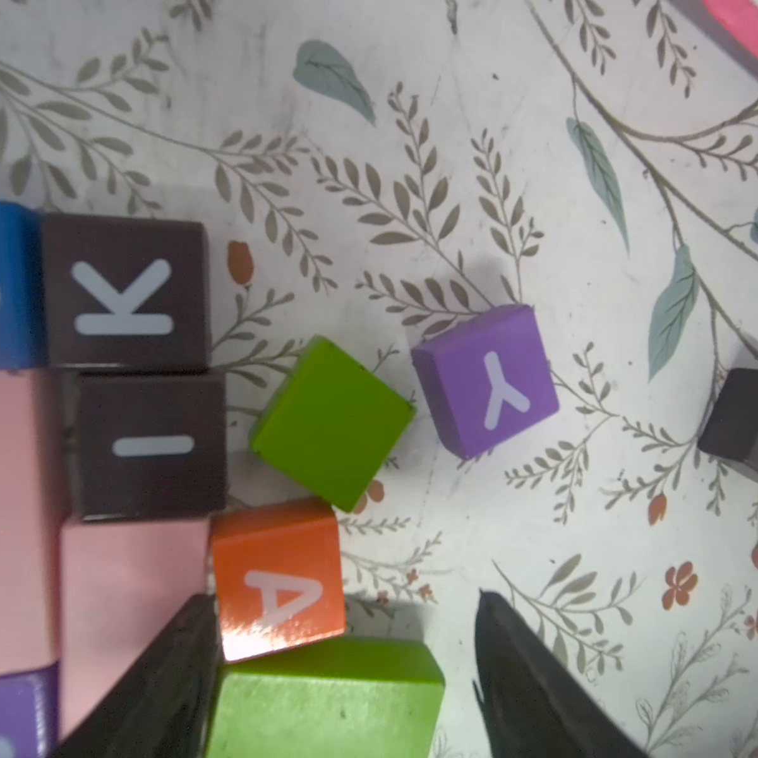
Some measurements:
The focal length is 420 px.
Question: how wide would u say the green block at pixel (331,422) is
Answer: 3.1 cm

